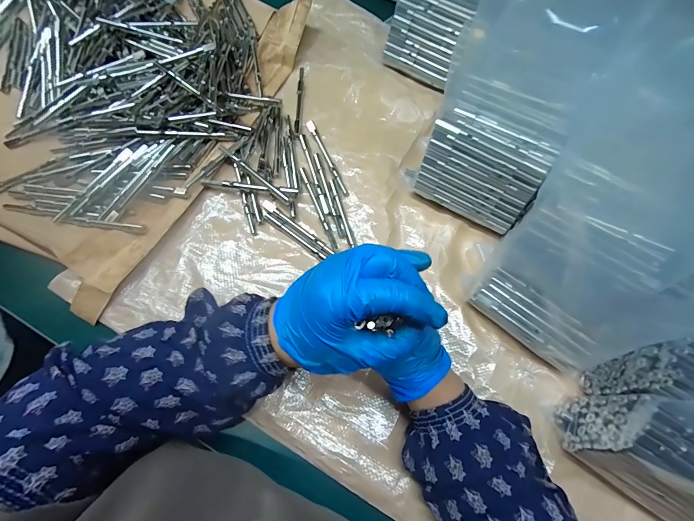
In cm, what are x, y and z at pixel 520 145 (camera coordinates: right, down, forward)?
(16.7, -11.1, 31.2)

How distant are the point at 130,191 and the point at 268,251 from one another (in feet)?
0.58

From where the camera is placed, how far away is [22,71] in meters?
0.43

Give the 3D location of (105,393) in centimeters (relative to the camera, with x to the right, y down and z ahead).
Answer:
(-17.5, 9.6, 23.5)

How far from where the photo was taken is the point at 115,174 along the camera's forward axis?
37.7 cm

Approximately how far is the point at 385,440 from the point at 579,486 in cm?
18.2

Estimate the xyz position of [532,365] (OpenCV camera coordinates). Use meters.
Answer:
(0.189, 0.107, 0.329)

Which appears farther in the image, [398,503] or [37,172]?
[37,172]

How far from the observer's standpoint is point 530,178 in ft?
1.00

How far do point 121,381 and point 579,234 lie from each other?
0.40 metres

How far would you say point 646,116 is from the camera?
30.9 centimetres

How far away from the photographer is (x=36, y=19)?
1.488 feet

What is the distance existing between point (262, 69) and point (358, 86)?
13.5 cm

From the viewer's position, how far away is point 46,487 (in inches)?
7.68

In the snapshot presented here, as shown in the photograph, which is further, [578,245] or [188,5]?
[188,5]

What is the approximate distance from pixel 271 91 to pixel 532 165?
0.33 m

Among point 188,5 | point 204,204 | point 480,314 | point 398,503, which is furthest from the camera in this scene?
point 188,5

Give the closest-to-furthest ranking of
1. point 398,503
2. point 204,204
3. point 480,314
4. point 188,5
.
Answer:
point 398,503 < point 480,314 < point 204,204 < point 188,5

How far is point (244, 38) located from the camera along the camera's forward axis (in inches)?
18.29

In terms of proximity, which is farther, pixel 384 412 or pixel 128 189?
pixel 128 189

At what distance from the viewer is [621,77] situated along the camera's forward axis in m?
0.31

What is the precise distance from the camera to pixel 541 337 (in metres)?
0.32

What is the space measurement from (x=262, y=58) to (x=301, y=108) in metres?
0.10
